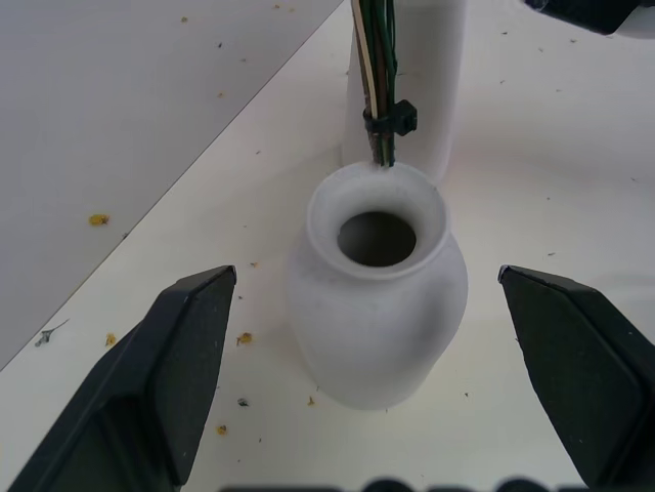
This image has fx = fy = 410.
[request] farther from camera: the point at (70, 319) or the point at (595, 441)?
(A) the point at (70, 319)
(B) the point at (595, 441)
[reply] (A) the point at (70, 319)
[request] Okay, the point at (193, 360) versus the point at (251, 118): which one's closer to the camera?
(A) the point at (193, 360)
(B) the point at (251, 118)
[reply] (A) the point at (193, 360)
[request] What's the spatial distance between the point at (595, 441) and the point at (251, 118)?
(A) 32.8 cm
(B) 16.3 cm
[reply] (A) 32.8 cm
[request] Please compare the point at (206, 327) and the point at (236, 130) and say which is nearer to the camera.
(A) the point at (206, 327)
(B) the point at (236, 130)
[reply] (A) the point at (206, 327)
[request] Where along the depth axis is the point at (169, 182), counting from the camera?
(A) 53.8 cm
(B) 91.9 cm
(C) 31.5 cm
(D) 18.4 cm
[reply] (C) 31.5 cm
